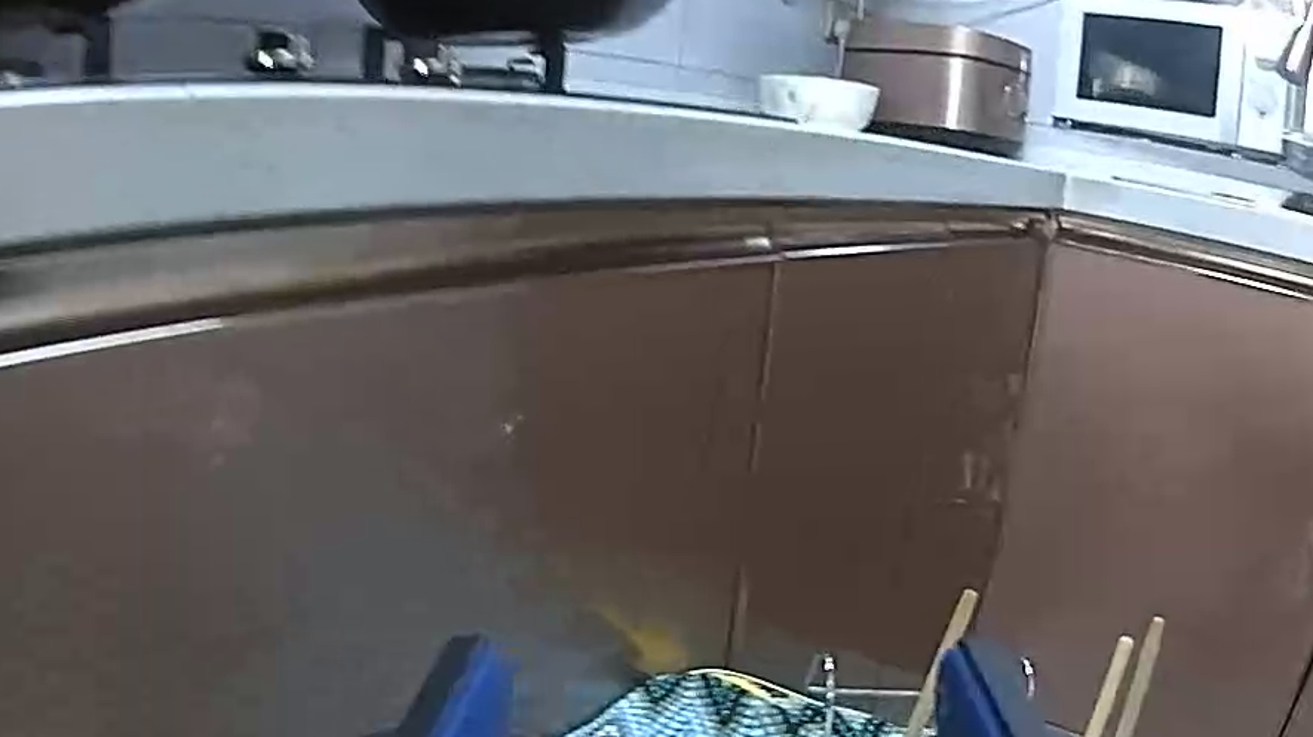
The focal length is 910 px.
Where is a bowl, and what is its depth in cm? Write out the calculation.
Location: (806, 100)
Opposite edges: (760, 92), (874, 109)
Apparent span = √((874 − 760)² + (109 − 92)²) = 115 px
True span ≈ 16.9 cm
Distance from the camera = focal length × true span ÷ apparent span = 910 × 16.9 ÷ 115 = 133.7 cm
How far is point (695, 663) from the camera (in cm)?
59.8
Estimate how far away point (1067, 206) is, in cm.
99.8
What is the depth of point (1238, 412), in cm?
92.1
